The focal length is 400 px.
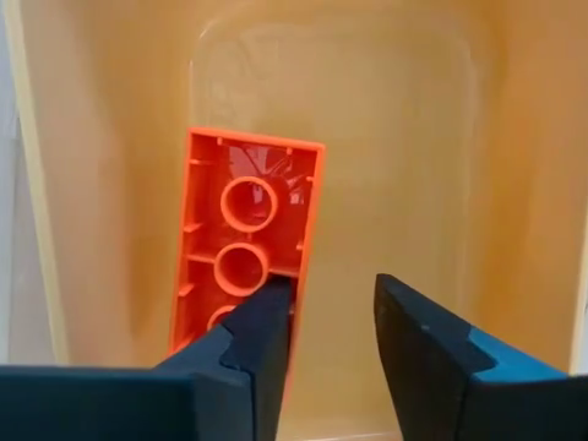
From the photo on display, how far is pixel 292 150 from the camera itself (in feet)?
0.336

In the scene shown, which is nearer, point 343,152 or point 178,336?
point 178,336

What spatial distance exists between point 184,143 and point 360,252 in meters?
0.083

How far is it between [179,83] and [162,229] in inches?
2.23

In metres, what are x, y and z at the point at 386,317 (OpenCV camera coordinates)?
(0.021, 0.023, 0.091)

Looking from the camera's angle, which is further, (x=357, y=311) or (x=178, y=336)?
(x=357, y=311)

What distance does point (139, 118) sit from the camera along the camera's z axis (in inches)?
5.79

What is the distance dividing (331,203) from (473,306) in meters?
0.079

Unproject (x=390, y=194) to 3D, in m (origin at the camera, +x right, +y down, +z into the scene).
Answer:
(0.039, -0.011, 0.161)

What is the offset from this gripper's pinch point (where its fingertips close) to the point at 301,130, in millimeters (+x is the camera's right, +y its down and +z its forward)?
(-8, -56, 47)

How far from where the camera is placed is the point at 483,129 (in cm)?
16.3

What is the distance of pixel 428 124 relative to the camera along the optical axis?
159 mm

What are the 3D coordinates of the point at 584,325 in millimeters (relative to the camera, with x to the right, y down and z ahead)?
(135, 49, 180)

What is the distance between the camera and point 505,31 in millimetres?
157

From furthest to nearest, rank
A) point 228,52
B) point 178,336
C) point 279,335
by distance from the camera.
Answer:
point 228,52, point 178,336, point 279,335

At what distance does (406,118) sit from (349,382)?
0.114 m

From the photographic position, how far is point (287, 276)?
0.101 metres

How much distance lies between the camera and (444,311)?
0.263 feet

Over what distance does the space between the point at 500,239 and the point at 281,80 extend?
0.113 meters

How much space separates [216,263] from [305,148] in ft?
0.121

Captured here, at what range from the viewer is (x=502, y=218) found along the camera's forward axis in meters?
0.167

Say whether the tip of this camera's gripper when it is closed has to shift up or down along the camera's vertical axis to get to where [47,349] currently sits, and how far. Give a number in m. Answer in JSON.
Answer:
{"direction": "down", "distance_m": 0.035}

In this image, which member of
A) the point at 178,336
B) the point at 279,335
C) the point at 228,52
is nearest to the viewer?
the point at 279,335

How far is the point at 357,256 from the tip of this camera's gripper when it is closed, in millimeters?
57

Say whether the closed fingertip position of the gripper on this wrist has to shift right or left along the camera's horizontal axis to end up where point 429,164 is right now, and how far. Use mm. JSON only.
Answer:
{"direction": "right", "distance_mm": 44}

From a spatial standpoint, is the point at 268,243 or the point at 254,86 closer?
the point at 268,243

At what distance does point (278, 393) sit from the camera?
0.083 meters
